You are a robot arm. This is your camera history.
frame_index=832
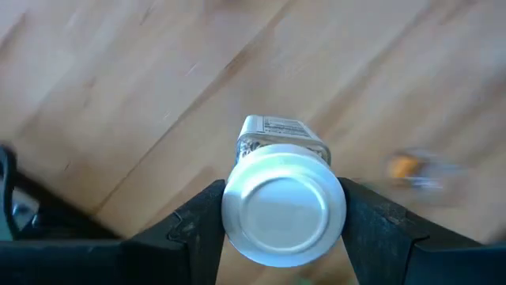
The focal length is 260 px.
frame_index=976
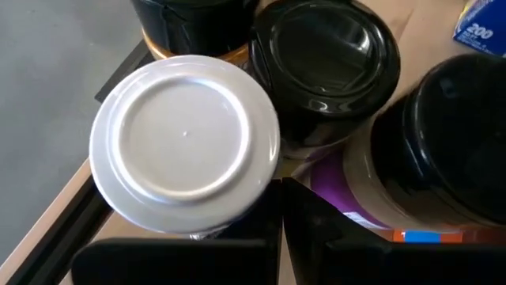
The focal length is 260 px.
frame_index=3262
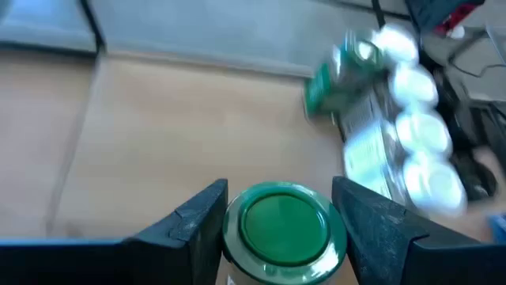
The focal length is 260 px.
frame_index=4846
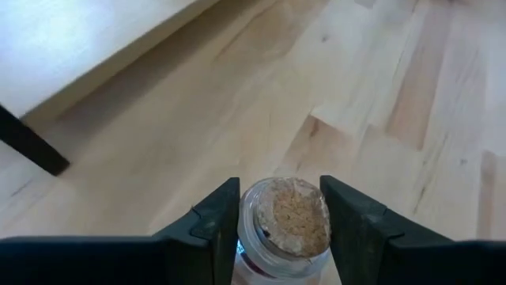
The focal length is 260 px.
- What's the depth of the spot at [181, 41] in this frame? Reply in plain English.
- From the lens, the spot at [181, 41] is about 21.2 cm away.
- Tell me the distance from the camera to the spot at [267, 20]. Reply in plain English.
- The camera is separated from the spot at [267, 20] by 24.5 cm.
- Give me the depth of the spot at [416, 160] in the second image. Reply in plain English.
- The camera is separated from the spot at [416, 160] in the second image by 6.2 cm.
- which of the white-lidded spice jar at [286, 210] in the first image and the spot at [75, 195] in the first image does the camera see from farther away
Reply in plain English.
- Out of the white-lidded spice jar at [286, 210] in the first image and the spot at [75, 195] in the first image, the one further from the camera is the spot at [75, 195] in the first image.
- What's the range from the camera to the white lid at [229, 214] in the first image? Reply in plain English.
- Relative to the camera, the white lid at [229, 214] in the first image sits at a depth of 8.8 cm.
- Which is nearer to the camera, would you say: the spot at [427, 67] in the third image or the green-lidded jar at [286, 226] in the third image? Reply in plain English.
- Of the spot at [427, 67] in the third image and the green-lidded jar at [286, 226] in the third image, the shallower in depth is the green-lidded jar at [286, 226] in the third image.
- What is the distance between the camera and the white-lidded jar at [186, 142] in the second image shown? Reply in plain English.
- The depth of the white-lidded jar at [186, 142] in the second image shown is 6.5 cm.
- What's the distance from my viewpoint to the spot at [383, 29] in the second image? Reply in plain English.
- Along the camera's viewing axis, the spot at [383, 29] in the second image is 7.8 cm out.
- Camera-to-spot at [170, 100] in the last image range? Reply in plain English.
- The spot at [170, 100] in the last image lies at roughly 18.1 cm from the camera.
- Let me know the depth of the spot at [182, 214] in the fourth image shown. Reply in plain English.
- The spot at [182, 214] in the fourth image shown lies at roughly 14.3 cm from the camera.
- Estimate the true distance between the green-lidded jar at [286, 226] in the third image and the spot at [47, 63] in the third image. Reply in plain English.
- The straight-line distance between the green-lidded jar at [286, 226] in the third image and the spot at [47, 63] in the third image is 38.1 cm.
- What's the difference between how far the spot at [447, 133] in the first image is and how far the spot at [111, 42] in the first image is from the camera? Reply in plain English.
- How much farther the spot at [447, 133] in the first image is than the spot at [111, 42] in the first image from the camera: 6.3 cm.
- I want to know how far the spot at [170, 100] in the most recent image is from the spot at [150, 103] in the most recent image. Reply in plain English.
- From the spot at [170, 100] in the most recent image to the spot at [150, 103] in the most recent image it is 1.3 cm.
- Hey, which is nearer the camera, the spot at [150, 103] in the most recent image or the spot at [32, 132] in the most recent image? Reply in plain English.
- Of the spot at [150, 103] in the most recent image and the spot at [32, 132] in the most recent image, nearest the camera position is the spot at [32, 132] in the most recent image.
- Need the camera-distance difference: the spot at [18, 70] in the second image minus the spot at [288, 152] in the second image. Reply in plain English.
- How much farther the spot at [18, 70] in the second image is than the spot at [288, 152] in the second image from the camera: 98.2 cm.
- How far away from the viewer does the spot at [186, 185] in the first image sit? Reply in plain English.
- The picture puts the spot at [186, 185] in the first image at a depth of 24.6 cm.
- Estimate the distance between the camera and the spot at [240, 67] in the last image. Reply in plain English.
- The picture puts the spot at [240, 67] in the last image at a depth of 20.7 cm.
